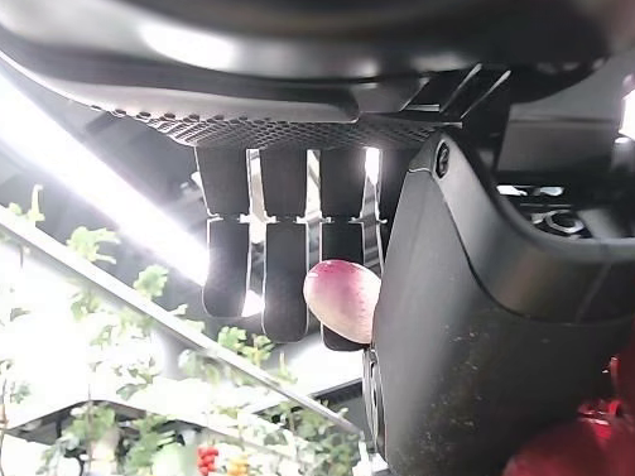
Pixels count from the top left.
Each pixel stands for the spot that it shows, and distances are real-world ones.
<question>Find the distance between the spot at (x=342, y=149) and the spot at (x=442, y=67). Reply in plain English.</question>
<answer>The real-world distance between the spot at (x=342, y=149) and the spot at (x=442, y=67) is approximately 7.8 centimetres.</answer>
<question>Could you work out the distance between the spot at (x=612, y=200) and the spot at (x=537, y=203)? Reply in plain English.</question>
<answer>A straight line from the spot at (x=612, y=200) to the spot at (x=537, y=203) would be 1.2 centimetres long.</answer>
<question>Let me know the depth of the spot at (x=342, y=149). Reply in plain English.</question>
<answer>The range from the camera to the spot at (x=342, y=149) is 13.2 centimetres.</answer>
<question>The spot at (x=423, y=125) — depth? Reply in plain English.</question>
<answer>The distance from the camera to the spot at (x=423, y=125) is 7.8 centimetres.</answer>
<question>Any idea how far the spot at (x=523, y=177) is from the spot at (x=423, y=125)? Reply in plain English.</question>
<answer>distance from the spot at (x=523, y=177) to the spot at (x=423, y=125) is roughly 2.3 centimetres</answer>
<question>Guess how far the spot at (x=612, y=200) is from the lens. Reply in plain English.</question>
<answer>Measured from the camera, the spot at (x=612, y=200) is 6.3 centimetres away.</answer>
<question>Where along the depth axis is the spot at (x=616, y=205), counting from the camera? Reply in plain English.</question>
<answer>The spot at (x=616, y=205) lies at roughly 6.2 centimetres from the camera.</answer>
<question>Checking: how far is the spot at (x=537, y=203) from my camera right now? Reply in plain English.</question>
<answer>The camera sees the spot at (x=537, y=203) at a depth of 6.2 centimetres.</answer>
